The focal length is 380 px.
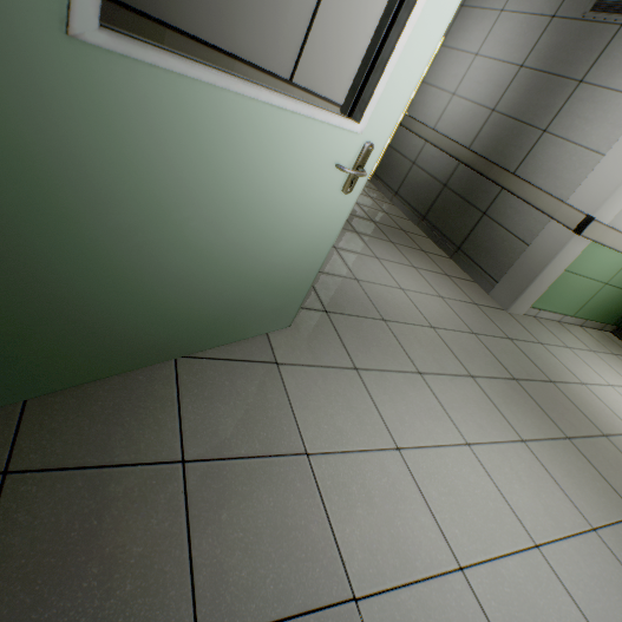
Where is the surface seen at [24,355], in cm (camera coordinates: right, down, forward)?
(-85, 13, 110)

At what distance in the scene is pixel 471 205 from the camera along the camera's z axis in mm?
4639

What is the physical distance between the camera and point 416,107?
571cm

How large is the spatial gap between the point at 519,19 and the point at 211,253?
519 centimetres

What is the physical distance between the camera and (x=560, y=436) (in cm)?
255

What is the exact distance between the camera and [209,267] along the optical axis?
4.52ft

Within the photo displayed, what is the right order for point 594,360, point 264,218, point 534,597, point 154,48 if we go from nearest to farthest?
point 154,48
point 264,218
point 534,597
point 594,360

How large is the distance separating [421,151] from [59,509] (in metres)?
5.77

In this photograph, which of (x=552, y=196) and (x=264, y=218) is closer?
(x=264, y=218)

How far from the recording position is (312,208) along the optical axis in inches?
61.3

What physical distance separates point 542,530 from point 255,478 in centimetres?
141

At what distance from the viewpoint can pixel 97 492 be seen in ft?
3.71

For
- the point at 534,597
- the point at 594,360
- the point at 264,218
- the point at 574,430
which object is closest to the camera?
the point at 264,218

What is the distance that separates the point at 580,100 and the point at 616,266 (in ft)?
5.89

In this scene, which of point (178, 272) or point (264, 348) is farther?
point (264, 348)

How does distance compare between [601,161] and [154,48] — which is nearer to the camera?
[154,48]

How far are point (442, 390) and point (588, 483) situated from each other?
0.96 m

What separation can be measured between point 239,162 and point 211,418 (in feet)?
3.18

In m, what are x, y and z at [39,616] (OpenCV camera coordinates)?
(-0.64, 0.72, 0.89)

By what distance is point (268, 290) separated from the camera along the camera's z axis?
5.75 ft

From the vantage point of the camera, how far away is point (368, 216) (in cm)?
474

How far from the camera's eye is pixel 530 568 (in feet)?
5.29

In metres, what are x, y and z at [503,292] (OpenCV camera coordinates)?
(2.07, -0.21, 4.13)
